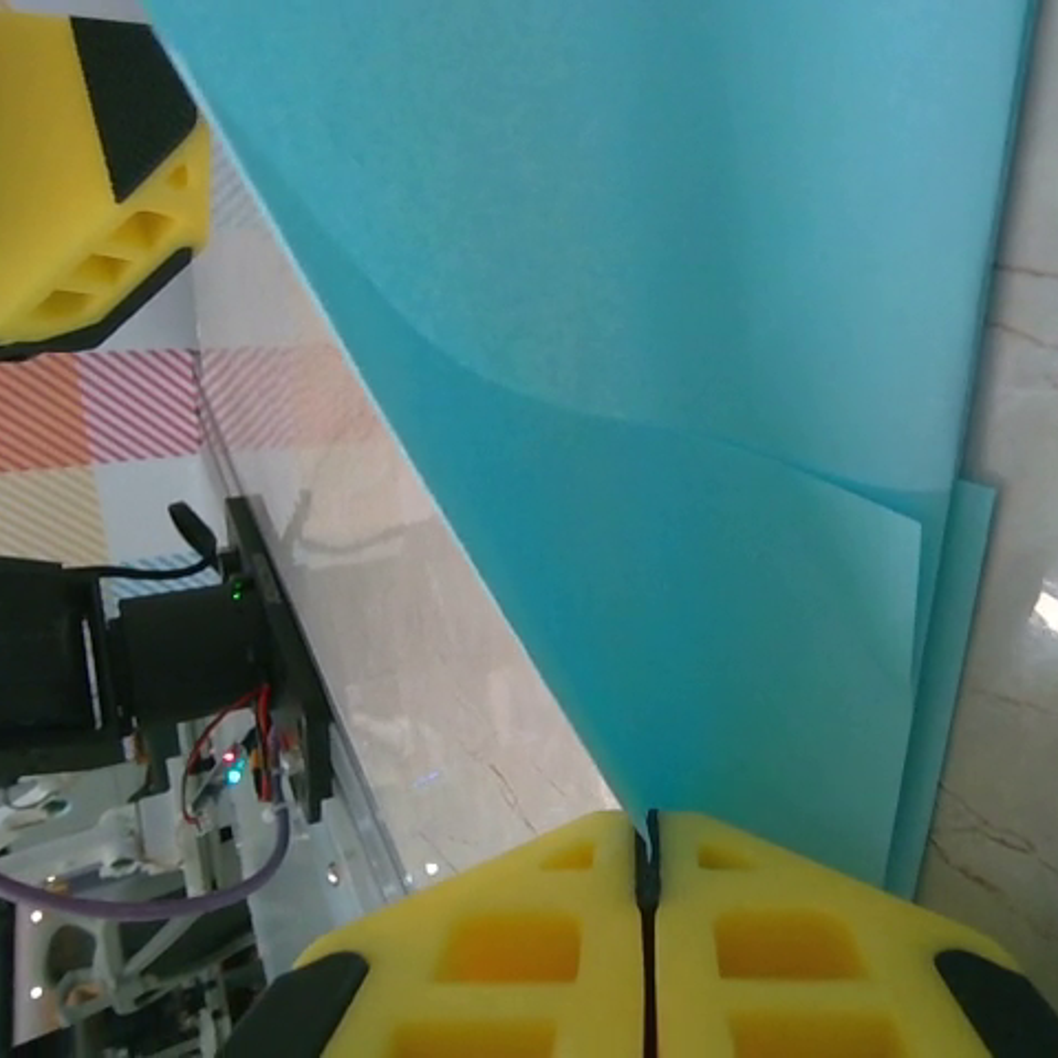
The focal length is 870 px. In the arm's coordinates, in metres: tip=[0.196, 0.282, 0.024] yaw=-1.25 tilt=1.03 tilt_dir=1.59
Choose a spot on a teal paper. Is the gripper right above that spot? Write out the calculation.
Teal paper: pixel (642, 263)
Going straight down, the gripper lands at: (771, 813)
Offset right in the image ≈ 0.002 m
Offset up in the image ≈ 0.061 m
Image right, in the arm's axes = (cos(yaw), sin(yaw)) = (cos(-1.25), sin(-1.25)) = (0.315, -0.949)
Image up, in the arm's axes = (-sin(yaw), cos(yaw)) = (0.949, 0.315)
Move = offset right * image right + offset up * image up = 0.002 * (0.315, -0.949) + 0.061 * (0.949, 0.315) = (0.059, 0.017) m
Goal = tip + move = (0.196, 0.282) + (0.059, 0.017) = (0.255, 0.299) m
Length of the move = sqrt(0.059^2 + 0.017^2) = 0.061 m
Lined up (within 0.02 m)? 0.061 >= 0.02, so no
